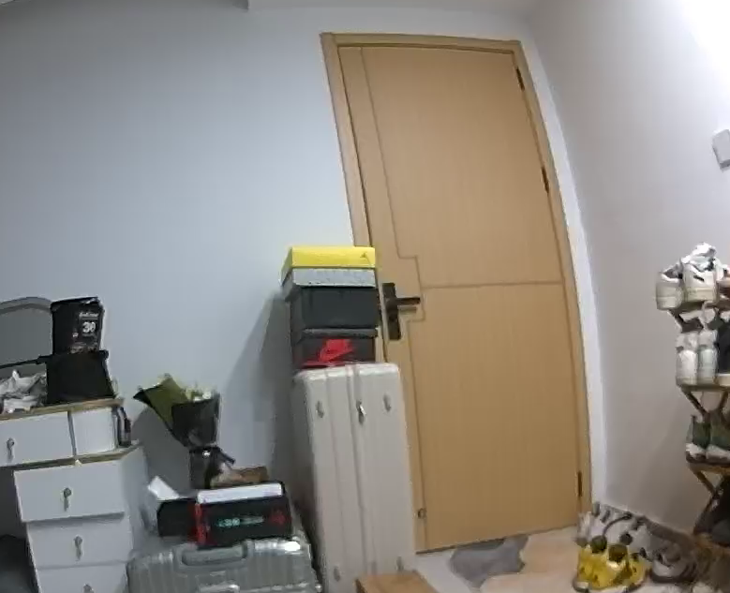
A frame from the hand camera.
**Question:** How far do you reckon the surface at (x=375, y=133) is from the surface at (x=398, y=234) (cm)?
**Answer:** About 38.9 centimetres, straight-line.

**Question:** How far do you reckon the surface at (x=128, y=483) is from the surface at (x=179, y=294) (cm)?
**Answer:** About 67.1 centimetres, straight-line.

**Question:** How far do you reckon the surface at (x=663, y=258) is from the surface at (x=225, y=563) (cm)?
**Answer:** About 157.7 centimetres, straight-line.

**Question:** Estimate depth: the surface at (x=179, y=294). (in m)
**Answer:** 1.879 metres or so.

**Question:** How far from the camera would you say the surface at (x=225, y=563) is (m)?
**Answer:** Its depth is about 1.217 metres.

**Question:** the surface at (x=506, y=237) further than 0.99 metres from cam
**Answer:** Yes

